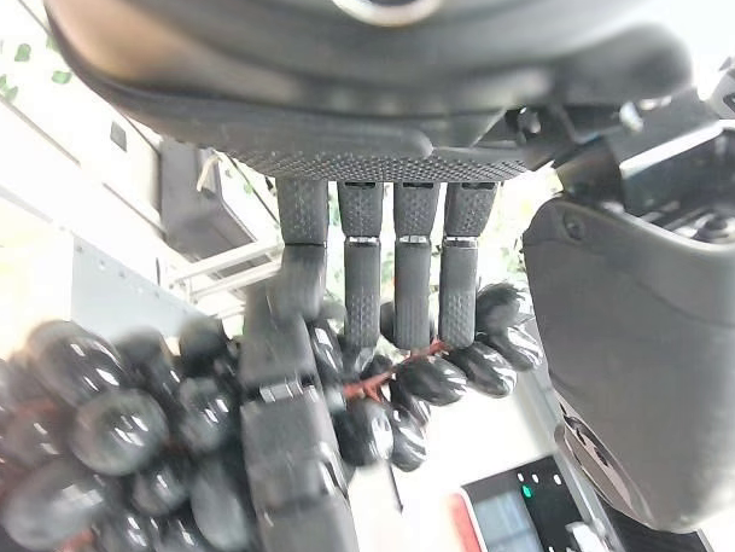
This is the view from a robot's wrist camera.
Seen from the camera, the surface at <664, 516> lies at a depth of 72 mm.
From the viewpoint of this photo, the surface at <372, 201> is 123 mm away.
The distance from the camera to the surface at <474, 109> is 52 mm.
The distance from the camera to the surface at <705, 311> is 50 mm.
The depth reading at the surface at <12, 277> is 423 mm.
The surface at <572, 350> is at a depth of 79 mm.
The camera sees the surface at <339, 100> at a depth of 52 mm.
